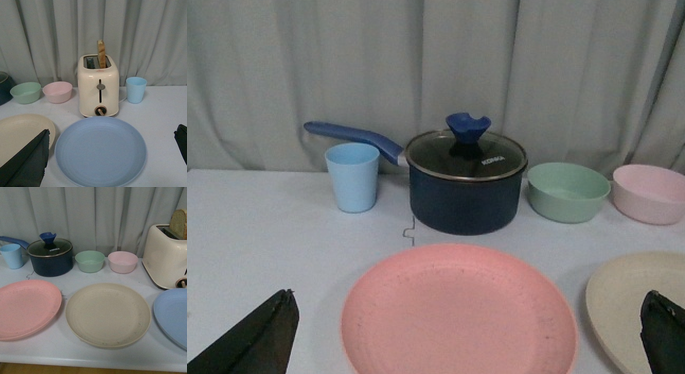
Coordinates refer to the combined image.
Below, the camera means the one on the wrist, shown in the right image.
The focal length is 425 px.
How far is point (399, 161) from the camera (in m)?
0.614
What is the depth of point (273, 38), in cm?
57.5
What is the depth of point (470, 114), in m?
0.642
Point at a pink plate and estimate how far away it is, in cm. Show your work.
Position in the image: (458, 329)
Edge pixels: (342, 335), (576, 335)
Size in pixels = 576 - 342 = 234 px
Real size ≈ 21.9 cm
Distance from the camera = focal length · real size / size in pixels = 425 · 21.9 / 234 = 39.8 cm
